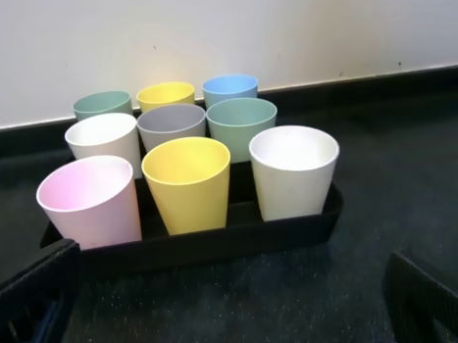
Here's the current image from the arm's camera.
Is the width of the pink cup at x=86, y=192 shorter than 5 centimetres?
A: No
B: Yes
A
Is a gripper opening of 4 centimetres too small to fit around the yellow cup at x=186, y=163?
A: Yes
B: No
A
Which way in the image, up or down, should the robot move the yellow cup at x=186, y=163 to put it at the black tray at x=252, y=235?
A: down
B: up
A
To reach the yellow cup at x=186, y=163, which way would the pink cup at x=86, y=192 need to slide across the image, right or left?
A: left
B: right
B
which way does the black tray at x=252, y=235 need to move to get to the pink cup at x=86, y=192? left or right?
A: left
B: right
A
